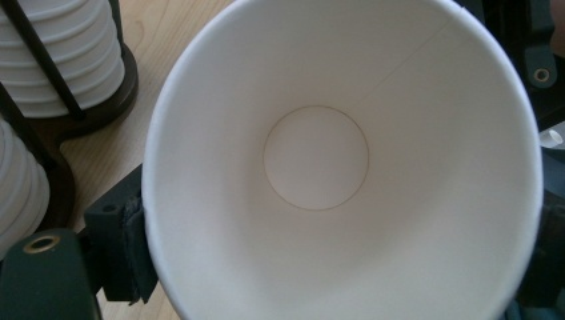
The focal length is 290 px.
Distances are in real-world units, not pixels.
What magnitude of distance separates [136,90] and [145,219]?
195mm

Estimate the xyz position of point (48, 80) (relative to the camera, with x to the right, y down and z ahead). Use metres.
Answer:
(-0.129, -0.044, 0.158)

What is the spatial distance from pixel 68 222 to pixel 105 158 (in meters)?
0.046

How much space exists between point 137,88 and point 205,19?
0.361 ft

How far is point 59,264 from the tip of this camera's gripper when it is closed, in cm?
8.0

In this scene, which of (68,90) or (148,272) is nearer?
(148,272)

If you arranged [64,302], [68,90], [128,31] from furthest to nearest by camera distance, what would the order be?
[128,31]
[68,90]
[64,302]

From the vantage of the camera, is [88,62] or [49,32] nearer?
[49,32]

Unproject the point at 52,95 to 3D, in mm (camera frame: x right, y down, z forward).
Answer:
(-136, -38, 169)

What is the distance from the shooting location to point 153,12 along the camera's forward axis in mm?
271

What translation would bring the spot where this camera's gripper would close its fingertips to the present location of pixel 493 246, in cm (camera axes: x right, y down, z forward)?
(3.4, 1.6, -5.2)

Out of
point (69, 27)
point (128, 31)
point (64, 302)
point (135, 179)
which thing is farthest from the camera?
point (128, 31)

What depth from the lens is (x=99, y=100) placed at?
19.4 cm

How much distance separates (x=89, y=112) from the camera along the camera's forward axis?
0.633 ft

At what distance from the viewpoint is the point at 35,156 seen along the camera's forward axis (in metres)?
0.158

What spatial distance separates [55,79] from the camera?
0.157m

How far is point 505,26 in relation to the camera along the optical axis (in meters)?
0.119

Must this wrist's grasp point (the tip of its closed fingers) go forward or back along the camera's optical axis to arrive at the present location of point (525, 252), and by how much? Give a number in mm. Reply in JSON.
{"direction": "back", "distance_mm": 56}

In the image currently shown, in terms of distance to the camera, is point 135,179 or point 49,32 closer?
point 135,179

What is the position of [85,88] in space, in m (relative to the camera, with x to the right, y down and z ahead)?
(-0.123, -0.045, 0.179)

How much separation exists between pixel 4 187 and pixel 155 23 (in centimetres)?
19.6

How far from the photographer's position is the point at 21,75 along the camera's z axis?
0.498 ft

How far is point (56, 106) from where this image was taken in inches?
6.96

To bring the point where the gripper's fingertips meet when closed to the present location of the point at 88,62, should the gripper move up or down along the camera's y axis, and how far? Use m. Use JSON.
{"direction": "up", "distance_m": 0.060}

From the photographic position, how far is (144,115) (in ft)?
0.713

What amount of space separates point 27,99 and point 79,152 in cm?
4.1
